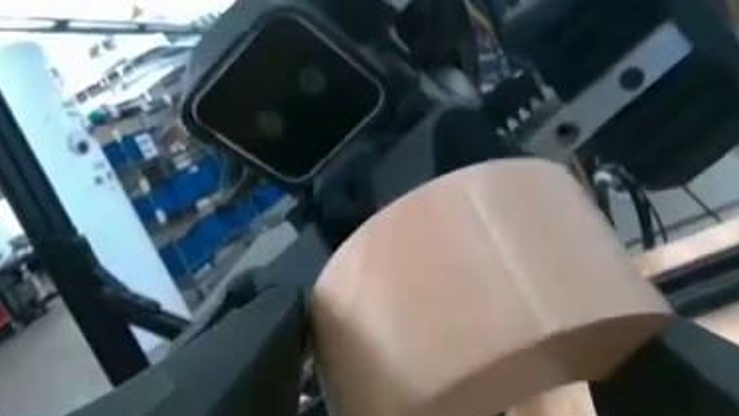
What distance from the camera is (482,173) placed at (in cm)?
9.2

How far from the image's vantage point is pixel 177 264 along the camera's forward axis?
4.730 meters

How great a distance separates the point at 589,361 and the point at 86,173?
4.803 m

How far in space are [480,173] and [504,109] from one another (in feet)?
0.272

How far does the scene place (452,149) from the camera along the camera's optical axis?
0.508 feet

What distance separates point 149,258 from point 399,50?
4.684 meters

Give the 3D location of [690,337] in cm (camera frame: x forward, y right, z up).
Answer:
(8.0, 4.1, -1.6)

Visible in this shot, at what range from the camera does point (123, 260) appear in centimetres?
447.2

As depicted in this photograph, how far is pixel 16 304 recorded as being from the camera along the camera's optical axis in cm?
487.2

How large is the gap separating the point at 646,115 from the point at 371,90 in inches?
2.95

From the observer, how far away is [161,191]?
4.784m

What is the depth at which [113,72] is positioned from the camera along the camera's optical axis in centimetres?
481.3

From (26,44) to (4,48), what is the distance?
145 mm

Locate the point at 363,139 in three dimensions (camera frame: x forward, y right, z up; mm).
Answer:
(186, -2, 20)

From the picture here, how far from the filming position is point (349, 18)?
0.594 feet

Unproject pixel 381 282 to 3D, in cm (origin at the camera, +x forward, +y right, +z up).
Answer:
(8.9, 0.2, -1.0)

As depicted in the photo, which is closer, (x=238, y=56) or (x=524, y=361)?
(x=524, y=361)

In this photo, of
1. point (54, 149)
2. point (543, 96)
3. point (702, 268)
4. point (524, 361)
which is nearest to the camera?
point (524, 361)

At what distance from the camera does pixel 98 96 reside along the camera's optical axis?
470.6 cm

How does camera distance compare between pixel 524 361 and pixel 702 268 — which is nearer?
pixel 524 361

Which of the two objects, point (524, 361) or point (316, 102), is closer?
point (524, 361)

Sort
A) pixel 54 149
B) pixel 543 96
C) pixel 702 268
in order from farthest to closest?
pixel 54 149
pixel 702 268
pixel 543 96

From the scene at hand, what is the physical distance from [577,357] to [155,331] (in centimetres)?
63.7
